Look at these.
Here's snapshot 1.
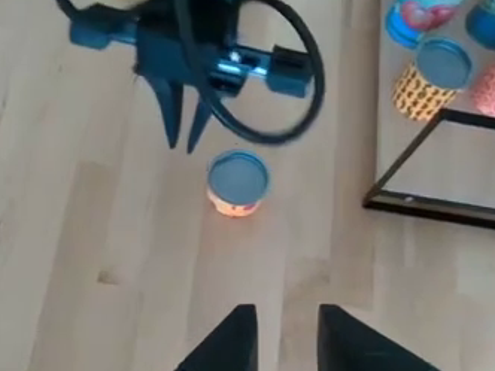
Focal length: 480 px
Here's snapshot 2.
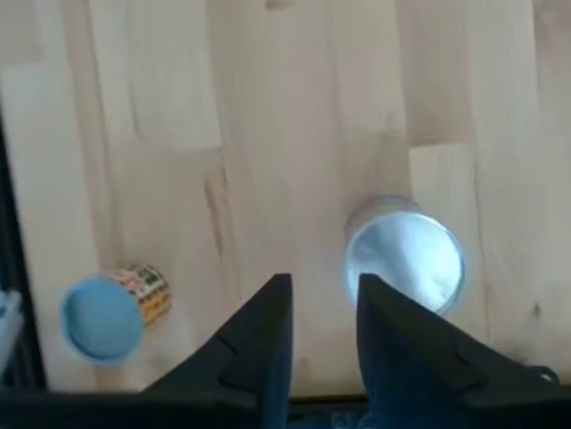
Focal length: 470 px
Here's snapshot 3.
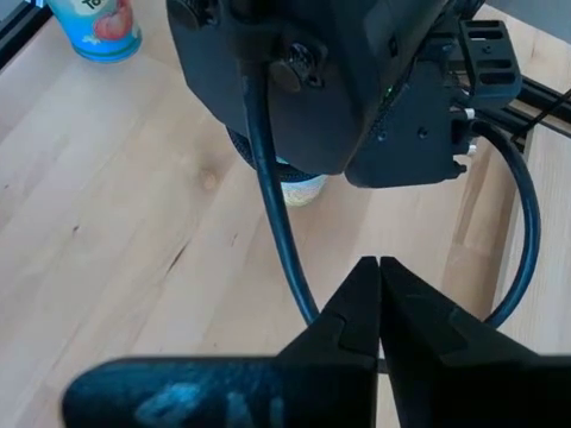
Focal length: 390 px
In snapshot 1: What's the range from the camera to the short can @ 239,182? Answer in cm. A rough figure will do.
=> 50 centimetres
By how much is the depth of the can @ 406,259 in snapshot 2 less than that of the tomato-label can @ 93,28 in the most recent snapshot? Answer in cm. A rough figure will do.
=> 9 centimetres
